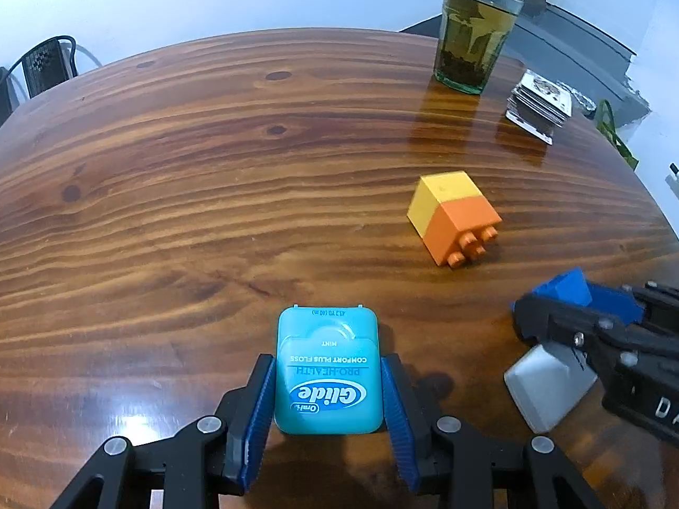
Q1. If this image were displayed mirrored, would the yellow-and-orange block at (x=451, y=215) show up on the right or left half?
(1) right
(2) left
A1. (2) left

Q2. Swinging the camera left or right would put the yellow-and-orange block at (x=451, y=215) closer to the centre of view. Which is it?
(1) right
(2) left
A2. (1) right

